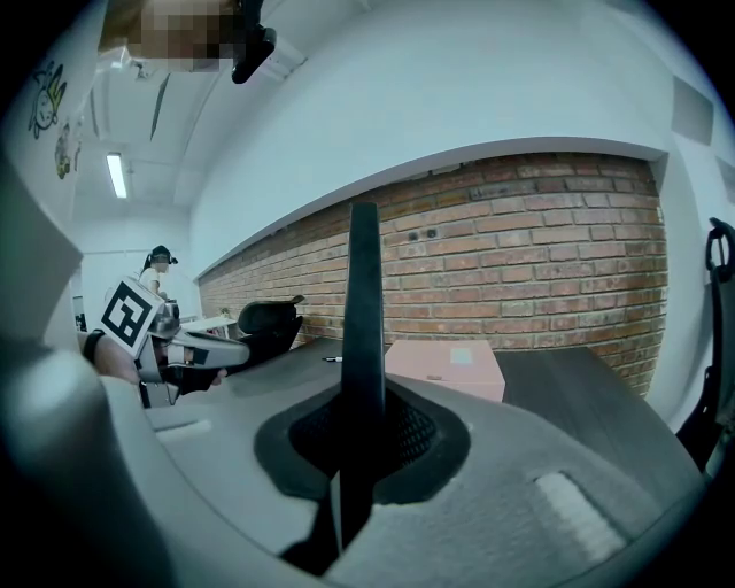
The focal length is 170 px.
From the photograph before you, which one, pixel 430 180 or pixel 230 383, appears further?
pixel 430 180

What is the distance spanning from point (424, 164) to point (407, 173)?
7.2 centimetres

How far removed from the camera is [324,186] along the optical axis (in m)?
0.657

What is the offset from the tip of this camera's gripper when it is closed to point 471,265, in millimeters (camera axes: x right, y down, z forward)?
(361, -128, 438)

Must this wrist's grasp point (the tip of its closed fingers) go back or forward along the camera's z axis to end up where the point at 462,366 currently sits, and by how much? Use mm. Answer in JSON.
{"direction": "forward", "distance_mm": 271}

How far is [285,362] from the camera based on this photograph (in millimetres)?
628

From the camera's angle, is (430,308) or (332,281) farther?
(332,281)

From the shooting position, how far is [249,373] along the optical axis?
0.531 m

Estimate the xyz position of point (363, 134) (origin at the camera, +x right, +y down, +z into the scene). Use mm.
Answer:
(-16, -581, 539)

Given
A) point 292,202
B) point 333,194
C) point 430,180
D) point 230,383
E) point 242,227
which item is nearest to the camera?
point 230,383

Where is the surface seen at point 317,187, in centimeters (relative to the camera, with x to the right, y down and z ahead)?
(-21.5, -42.9, 67.5)

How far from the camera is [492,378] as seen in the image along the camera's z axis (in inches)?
12.05

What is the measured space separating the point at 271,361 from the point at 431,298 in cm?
68.8

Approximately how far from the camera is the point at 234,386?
17.44 inches

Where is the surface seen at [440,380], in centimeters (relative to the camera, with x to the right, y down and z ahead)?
(16.1, 20.6, 34.4)

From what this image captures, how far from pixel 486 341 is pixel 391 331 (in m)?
0.365

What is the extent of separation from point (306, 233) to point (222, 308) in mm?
1862

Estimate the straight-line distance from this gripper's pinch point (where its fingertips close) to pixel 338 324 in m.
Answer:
0.776

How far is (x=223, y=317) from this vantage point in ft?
5.638

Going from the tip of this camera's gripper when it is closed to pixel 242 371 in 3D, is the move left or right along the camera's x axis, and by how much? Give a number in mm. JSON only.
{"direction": "left", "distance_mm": 467}

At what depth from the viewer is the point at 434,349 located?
1.623 ft

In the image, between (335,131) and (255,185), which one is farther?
(255,185)

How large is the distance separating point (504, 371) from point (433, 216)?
555 mm

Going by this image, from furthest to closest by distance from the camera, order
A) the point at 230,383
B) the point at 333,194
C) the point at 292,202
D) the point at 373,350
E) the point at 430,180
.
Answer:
the point at 292,202
the point at 333,194
the point at 430,180
the point at 230,383
the point at 373,350

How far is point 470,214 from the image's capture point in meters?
0.526

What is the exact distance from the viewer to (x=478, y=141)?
14.50 inches

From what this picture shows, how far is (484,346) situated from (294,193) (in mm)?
992
